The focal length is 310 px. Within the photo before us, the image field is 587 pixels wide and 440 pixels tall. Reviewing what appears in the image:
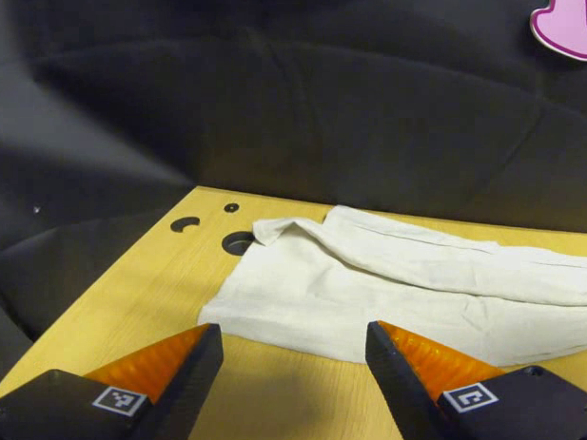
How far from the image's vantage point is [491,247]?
1.215ft

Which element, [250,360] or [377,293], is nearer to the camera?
[250,360]

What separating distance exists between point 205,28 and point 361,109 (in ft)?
0.703

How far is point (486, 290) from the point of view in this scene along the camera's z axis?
0.303 m

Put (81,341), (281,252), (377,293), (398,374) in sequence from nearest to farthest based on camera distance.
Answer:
(398,374) → (81,341) → (377,293) → (281,252)

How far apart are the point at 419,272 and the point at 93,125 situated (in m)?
0.550

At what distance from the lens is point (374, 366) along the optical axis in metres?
0.132

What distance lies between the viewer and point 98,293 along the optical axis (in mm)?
281

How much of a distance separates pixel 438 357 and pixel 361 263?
0.246m

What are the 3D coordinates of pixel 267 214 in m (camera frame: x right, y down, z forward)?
(-0.039, -0.010, 0.464)

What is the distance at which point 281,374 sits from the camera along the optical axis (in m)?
0.224

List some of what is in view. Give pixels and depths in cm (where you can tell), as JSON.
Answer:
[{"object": "white trousers", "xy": [445, 296], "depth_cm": 30.6}, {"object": "wooden table", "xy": [272, 434]}]

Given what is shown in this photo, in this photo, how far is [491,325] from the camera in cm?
25.5

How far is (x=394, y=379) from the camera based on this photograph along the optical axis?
0.340 ft

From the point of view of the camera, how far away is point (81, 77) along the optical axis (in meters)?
0.336

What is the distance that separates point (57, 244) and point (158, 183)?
273 mm

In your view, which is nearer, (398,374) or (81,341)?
(398,374)

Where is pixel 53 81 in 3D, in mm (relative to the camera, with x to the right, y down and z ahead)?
(-405, -250, 339)
